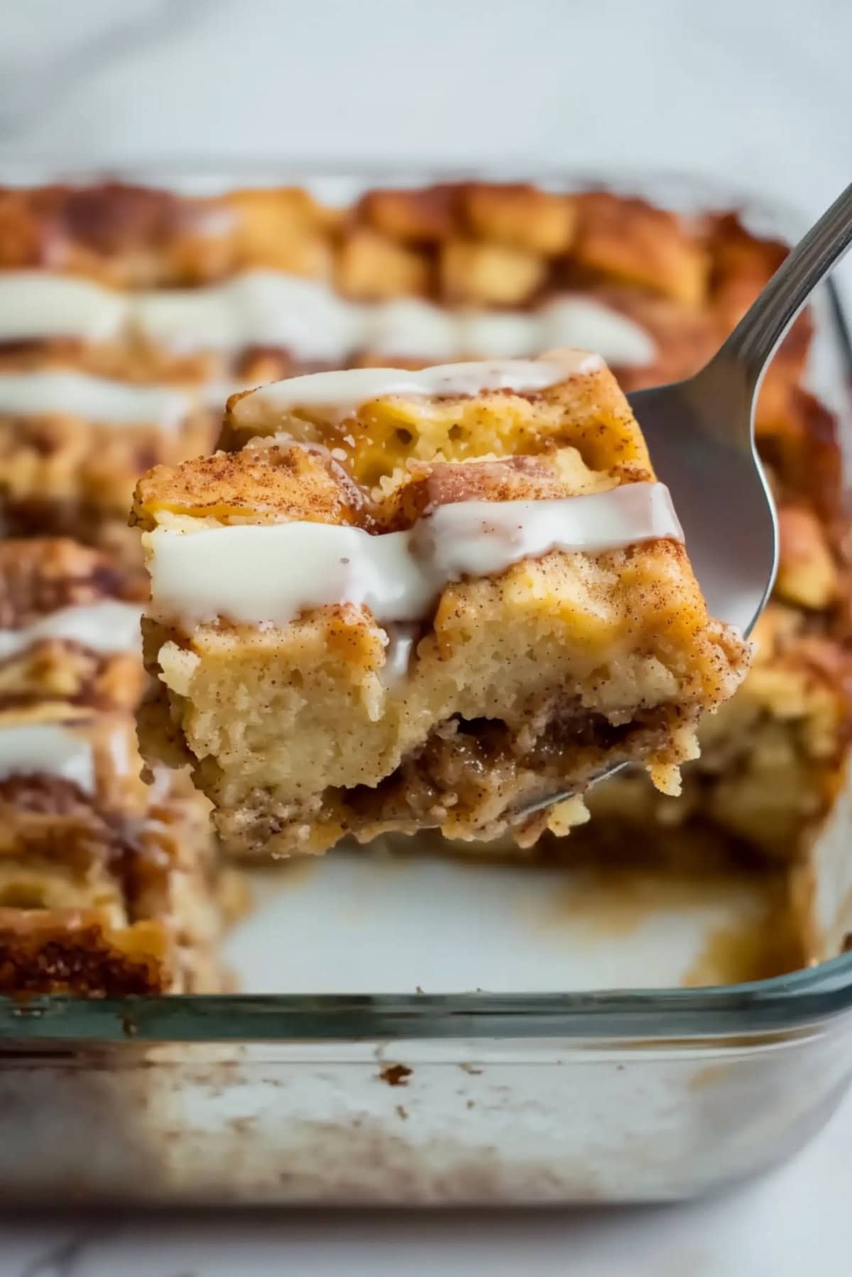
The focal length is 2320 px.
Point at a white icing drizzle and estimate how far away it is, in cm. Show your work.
Pixel: (386, 560)
Edges: (152, 587), (674, 513)
Size in the image = sqrt((674 - 152)^2 + (587 - 513)^2) = 527 px
Real size: about 7.2 cm
Depth = focal length * real size / size in the image = 2320 * 7.2 / 527 = 31.7 cm
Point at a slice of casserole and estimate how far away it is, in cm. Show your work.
Pixel: (422, 606)
Edges: (145, 641), (687, 570)
Size in the image = sqrt((687 - 145)^2 + (641 - 570)^2) = 547 px
Real size: about 7.6 cm
Depth = focal length * real size / size in the image = 2320 * 7.6 / 547 = 32.2 cm
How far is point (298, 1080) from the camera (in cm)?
33.8
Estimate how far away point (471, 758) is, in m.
0.329
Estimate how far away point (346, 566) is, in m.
0.317
